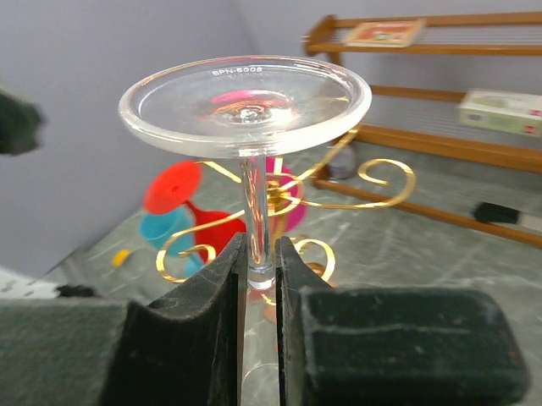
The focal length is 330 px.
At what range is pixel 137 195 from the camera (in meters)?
0.897

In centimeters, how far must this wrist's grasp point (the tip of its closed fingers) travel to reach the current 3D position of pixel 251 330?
47.4

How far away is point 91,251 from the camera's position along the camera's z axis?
2.728 feet

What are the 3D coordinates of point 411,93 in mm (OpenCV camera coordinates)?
(259, -208, 641)

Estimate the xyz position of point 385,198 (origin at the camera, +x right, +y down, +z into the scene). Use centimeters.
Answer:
(21.8, -0.5, 67.0)

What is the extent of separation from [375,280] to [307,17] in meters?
0.605

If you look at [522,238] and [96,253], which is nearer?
[522,238]

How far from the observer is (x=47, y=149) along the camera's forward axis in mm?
710

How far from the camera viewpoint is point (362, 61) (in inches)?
28.76

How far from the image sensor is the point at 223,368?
0.069m

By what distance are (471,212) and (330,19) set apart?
0.445 metres

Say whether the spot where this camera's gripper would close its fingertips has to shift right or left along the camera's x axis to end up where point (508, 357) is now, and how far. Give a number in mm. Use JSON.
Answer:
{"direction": "right", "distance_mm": 25}

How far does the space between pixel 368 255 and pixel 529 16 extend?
42.8 cm

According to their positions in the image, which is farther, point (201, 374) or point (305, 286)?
point (305, 286)

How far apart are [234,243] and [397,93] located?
62.8 cm

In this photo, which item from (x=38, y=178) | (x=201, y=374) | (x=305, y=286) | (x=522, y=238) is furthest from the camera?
(x=38, y=178)

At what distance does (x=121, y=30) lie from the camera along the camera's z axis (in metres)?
0.724

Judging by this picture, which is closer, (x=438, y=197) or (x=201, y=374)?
(x=201, y=374)

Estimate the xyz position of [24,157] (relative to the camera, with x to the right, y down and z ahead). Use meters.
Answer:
(-0.525, -0.089, 0.685)

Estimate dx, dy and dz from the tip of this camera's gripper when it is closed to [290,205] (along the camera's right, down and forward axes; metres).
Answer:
(0.016, -0.012, 0.177)

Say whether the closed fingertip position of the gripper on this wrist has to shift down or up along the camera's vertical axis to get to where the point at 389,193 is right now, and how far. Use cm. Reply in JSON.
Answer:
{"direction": "up", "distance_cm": 3.2}

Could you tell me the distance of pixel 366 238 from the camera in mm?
637

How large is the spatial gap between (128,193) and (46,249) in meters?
0.226

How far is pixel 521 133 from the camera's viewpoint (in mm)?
495

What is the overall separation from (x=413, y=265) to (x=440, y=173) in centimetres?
22.6

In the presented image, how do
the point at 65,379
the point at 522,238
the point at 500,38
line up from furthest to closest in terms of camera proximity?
the point at 522,238
the point at 500,38
the point at 65,379

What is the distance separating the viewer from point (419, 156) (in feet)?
2.406
